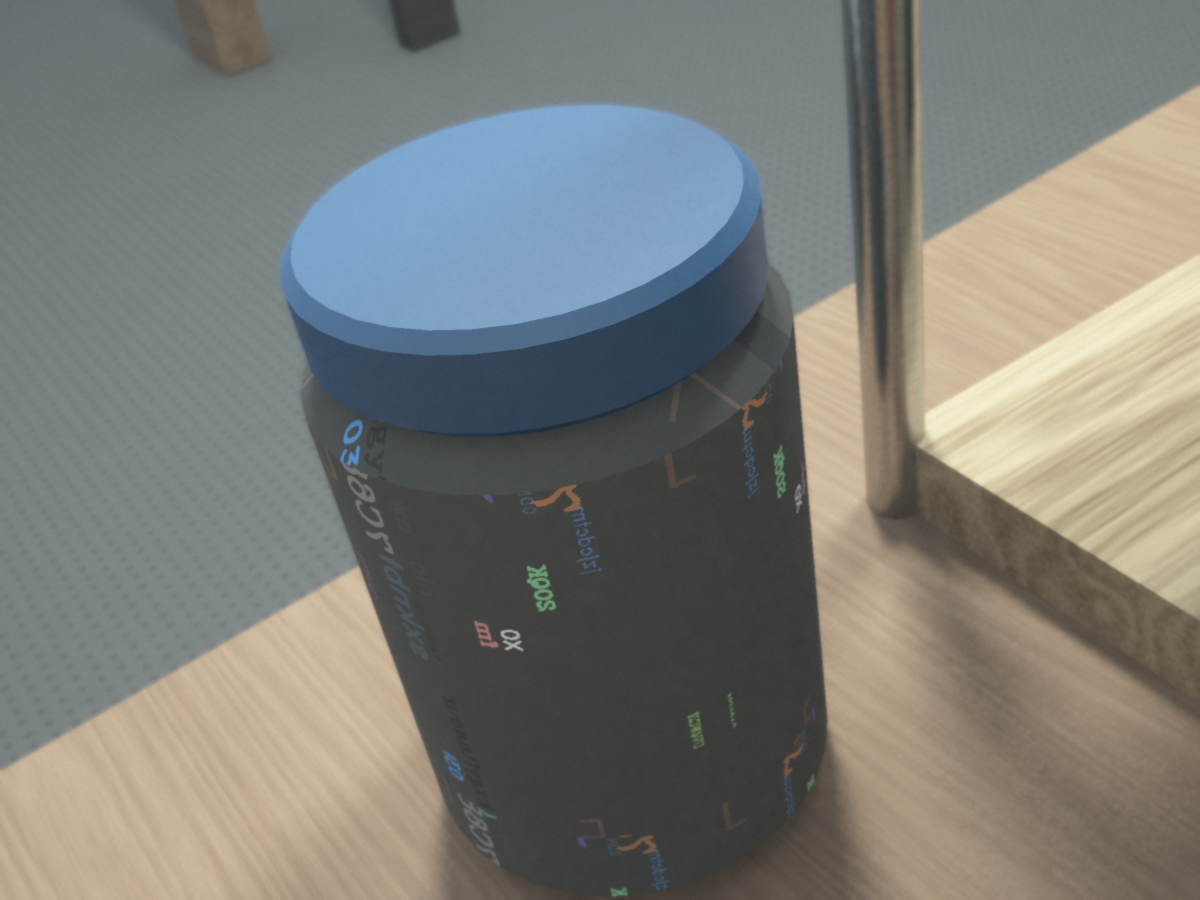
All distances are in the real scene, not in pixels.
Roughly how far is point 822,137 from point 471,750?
1.712 metres

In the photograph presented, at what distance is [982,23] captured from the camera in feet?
6.647

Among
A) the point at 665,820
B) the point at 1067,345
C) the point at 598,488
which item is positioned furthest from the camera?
the point at 1067,345

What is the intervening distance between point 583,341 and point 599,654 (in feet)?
0.149

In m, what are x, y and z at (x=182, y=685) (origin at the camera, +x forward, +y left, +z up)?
(0.265, 0.082, -0.046)

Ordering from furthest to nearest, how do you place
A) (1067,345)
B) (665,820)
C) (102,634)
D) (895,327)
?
(102,634), (1067,345), (895,327), (665,820)

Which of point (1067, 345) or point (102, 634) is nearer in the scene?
point (1067, 345)

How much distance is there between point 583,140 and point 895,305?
8.1 centimetres

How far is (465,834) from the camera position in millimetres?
217

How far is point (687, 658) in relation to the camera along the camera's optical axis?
177mm

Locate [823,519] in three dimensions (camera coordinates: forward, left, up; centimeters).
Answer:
(27.3, -4.6, -1.4)

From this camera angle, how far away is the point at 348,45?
2398 millimetres

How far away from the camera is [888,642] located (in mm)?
244

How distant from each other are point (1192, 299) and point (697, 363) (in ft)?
0.560

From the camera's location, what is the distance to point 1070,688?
0.753ft

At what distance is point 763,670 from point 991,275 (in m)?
0.180

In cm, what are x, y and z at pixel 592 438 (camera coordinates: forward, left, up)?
(15.6, 0.1, 0.1)

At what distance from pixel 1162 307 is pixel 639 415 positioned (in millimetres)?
171

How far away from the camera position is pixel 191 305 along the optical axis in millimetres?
1718

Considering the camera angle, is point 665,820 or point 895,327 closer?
point 665,820

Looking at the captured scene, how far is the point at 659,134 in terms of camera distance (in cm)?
18.0

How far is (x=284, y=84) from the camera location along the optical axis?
7.528ft
